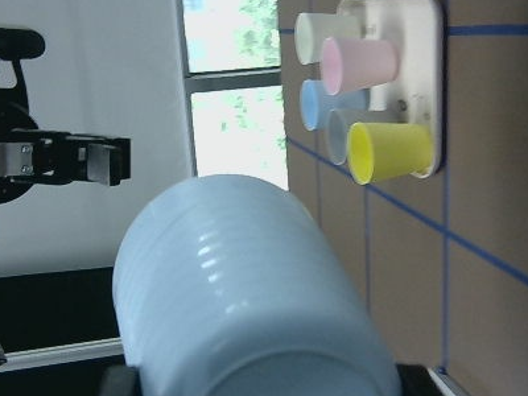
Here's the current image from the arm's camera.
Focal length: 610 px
**Tell me if the cup seen at (383, 149) is wider than 11 cm. (Y/N)**
N

**How long does the cup seen at (383, 149) measure from end to end? Tell me briefly.**
10.1 cm or so.

**camera to the cup seen at (383, 149) distance pls
Answer in a sentence.**
The camera is 71.9 cm from the cup seen at (383, 149).

